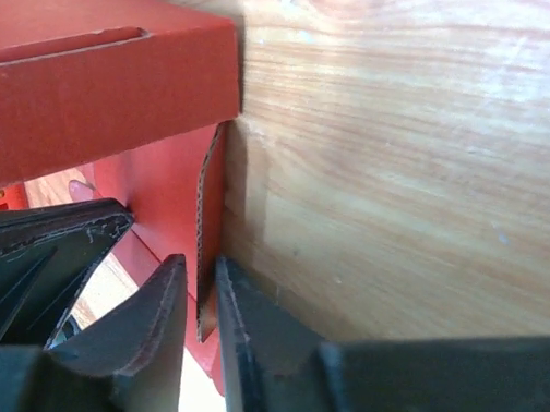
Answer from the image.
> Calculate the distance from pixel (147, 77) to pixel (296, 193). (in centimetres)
about 4.4 cm
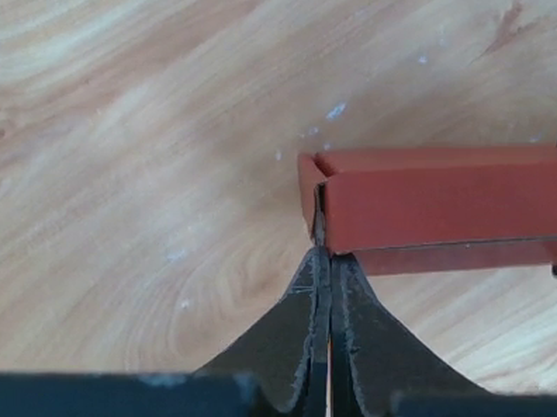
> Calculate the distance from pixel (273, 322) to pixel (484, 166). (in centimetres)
about 7.5 cm
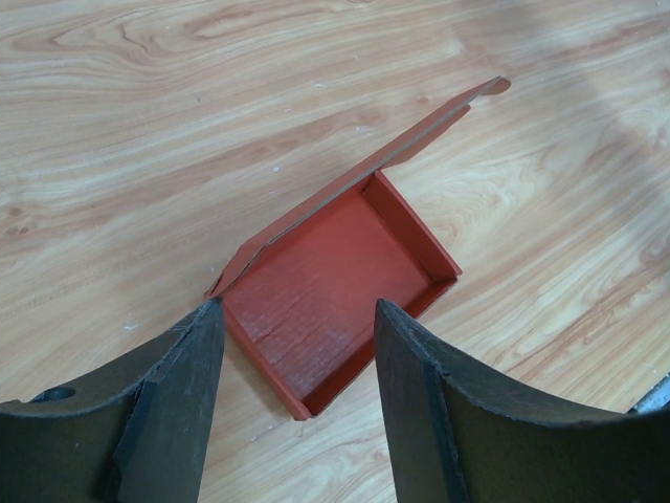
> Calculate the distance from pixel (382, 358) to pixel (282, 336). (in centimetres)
about 12.7 cm
